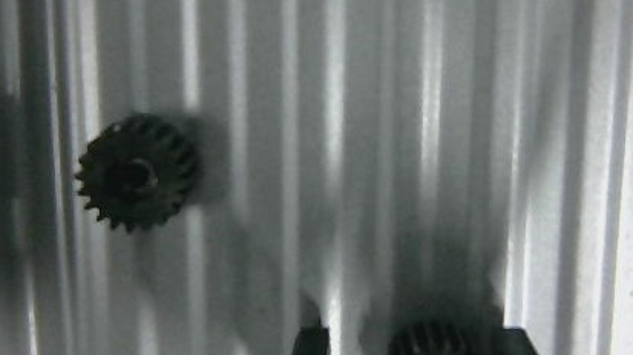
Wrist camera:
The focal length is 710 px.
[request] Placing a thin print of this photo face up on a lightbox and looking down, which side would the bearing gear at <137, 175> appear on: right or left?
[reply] Left.
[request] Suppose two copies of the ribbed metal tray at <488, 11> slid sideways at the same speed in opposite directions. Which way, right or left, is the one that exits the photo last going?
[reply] Left.
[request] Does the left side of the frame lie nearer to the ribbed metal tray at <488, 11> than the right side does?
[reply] No.
